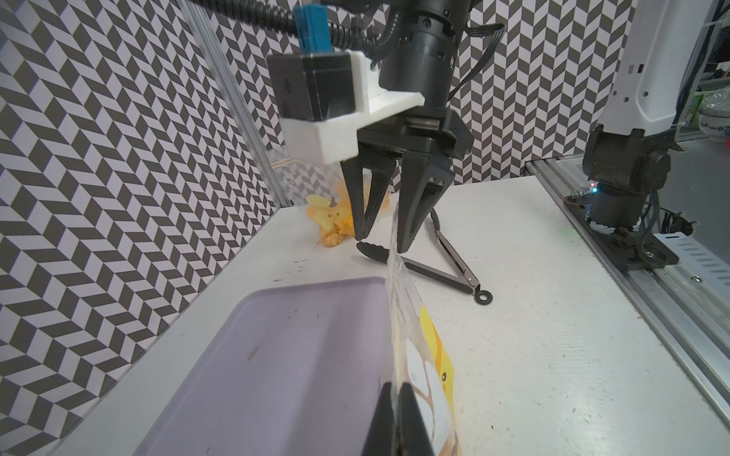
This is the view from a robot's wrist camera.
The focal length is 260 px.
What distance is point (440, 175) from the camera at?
Looking through the camera, point (440, 175) is about 8 inches away.
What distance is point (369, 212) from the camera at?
Looking through the camera, point (369, 212) is about 10 inches away.
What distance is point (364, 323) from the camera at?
Looking through the camera, point (364, 323) is about 14 inches away.
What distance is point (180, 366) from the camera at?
Looking through the camera, point (180, 366) is about 15 inches away.
